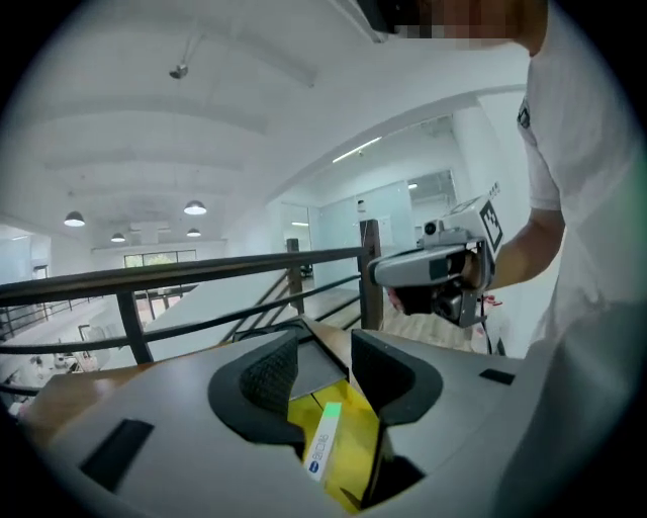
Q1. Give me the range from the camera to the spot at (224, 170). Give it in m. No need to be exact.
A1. About 4.2 m

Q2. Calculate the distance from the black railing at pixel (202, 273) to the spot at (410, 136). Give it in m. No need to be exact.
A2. About 4.9 m

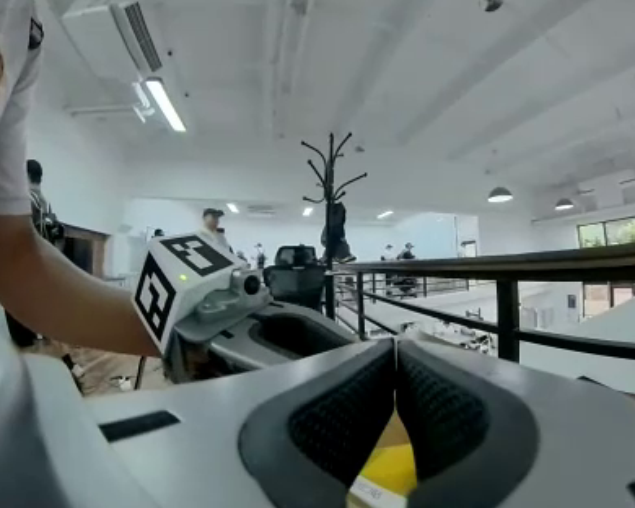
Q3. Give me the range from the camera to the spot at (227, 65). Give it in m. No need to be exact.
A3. About 3.3 m

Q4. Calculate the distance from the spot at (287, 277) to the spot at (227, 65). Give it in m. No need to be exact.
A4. About 3.4 m

